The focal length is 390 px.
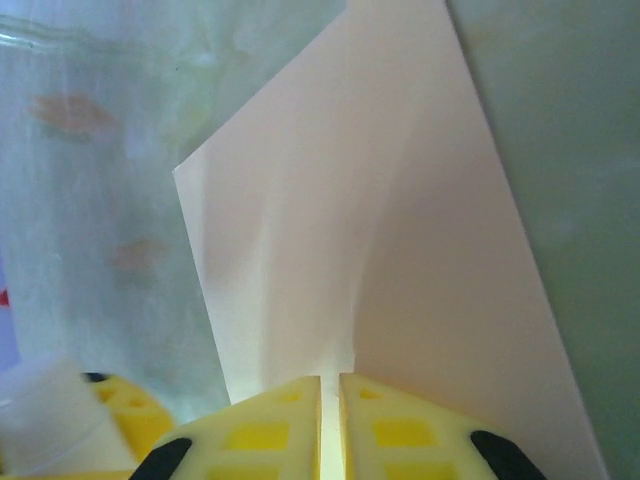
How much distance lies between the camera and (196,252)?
142mm

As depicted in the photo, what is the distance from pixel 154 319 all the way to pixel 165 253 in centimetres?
3.8

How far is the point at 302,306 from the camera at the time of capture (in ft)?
0.339

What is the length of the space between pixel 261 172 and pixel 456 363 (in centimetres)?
7.0

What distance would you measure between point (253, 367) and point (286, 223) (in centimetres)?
5.0

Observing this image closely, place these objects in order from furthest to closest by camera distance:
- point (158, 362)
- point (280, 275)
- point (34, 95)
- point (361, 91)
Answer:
1. point (34, 95)
2. point (158, 362)
3. point (280, 275)
4. point (361, 91)

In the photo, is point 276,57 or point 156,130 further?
point 156,130

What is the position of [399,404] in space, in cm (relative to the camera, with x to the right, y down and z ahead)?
(1.5, 3.1, 7.4)

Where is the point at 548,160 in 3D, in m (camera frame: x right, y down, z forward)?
(0.036, -0.013, 0.061)

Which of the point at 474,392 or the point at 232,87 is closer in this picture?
the point at 474,392

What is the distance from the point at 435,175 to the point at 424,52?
0.076ft

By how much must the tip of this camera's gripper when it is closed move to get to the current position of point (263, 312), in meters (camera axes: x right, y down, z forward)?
(-0.019, -0.015, 0.023)

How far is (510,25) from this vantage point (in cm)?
6.3

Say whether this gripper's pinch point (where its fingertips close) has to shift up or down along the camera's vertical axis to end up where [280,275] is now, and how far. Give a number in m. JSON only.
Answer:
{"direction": "up", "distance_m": 0.027}

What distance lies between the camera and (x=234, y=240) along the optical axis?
123mm

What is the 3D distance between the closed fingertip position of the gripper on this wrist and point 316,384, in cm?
0.9

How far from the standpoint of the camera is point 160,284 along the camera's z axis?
16.9 centimetres

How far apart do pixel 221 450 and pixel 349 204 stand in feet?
0.179

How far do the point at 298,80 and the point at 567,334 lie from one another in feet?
0.257

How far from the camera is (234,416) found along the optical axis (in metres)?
0.072

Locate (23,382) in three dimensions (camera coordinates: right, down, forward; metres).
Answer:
(-0.076, 0.036, 0.098)

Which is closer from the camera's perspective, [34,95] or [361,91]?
[361,91]

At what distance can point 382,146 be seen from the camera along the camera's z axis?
0.081 meters

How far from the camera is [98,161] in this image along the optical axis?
204 millimetres

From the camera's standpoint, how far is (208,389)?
150 millimetres

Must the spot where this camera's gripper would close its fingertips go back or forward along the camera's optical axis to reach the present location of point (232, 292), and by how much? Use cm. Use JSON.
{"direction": "forward", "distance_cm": 3.5}

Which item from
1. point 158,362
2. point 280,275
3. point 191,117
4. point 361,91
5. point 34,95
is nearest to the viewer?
point 361,91
